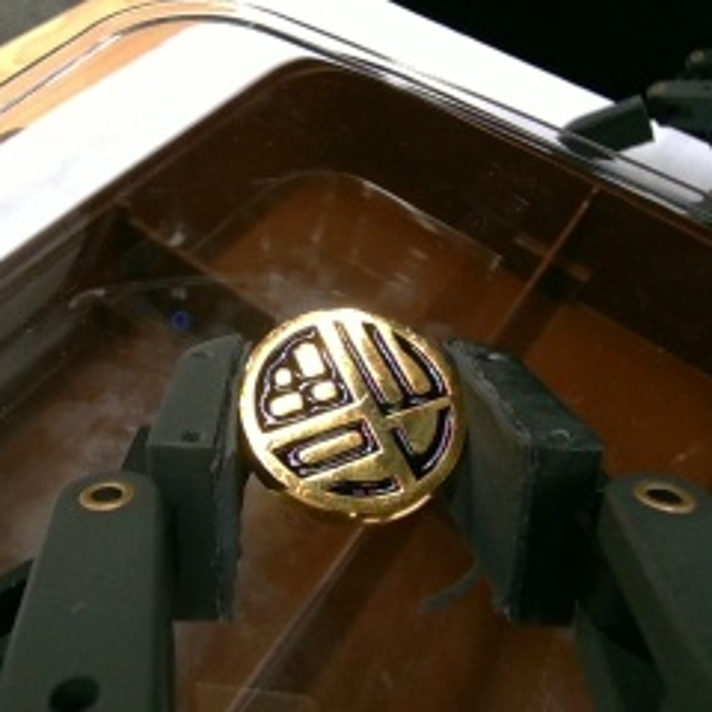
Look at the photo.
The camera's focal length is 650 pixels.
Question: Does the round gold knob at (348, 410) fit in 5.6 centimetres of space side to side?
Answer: yes

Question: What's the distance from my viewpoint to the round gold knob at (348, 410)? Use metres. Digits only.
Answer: 0.09

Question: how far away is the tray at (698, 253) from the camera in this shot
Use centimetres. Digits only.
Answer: 24

